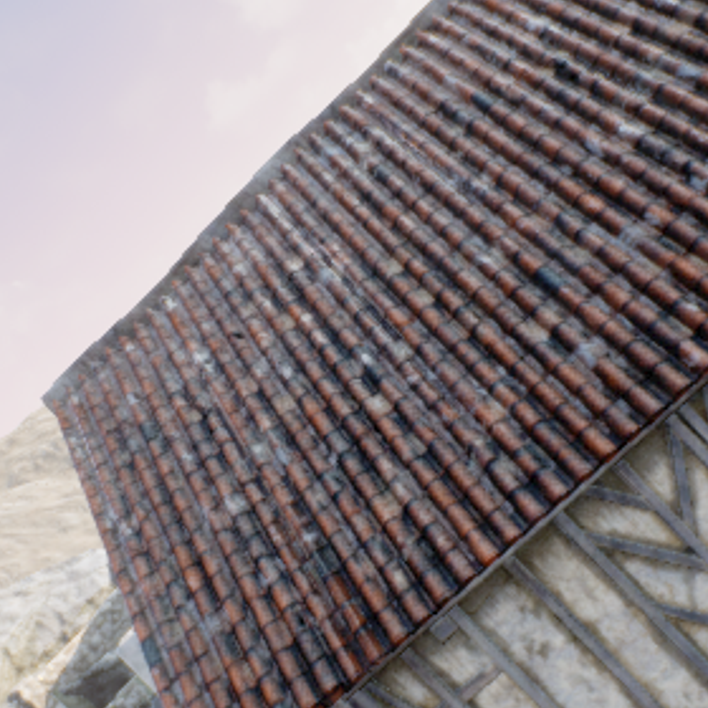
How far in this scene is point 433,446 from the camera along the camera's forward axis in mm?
5372

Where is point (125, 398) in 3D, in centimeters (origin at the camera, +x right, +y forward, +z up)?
(-211, 734, -42)

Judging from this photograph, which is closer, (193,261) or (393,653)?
(393,653)

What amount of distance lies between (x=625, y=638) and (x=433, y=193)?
11.5 feet

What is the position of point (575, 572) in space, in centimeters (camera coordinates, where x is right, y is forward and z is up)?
(137, 502, -137)

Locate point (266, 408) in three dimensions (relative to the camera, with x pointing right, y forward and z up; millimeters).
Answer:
(-703, 6391, -444)

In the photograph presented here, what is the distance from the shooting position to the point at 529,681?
16.7 feet

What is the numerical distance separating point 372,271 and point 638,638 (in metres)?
3.23

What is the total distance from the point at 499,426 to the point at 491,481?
362 mm

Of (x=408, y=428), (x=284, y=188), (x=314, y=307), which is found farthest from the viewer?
(x=284, y=188)

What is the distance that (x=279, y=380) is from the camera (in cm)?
645

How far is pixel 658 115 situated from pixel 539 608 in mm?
3391

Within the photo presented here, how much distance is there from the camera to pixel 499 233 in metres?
5.89

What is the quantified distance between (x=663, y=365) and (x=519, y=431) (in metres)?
0.94

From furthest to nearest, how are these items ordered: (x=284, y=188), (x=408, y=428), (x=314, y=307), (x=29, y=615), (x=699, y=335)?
(x=29, y=615), (x=284, y=188), (x=314, y=307), (x=408, y=428), (x=699, y=335)

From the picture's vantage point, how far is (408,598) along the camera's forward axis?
16.3 feet

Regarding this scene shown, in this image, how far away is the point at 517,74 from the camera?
21.5 feet

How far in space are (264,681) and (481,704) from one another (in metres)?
1.41

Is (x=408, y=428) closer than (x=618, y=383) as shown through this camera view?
No

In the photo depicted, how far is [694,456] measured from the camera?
4.94 m

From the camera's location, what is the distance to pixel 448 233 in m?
6.13

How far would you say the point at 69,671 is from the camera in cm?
2331
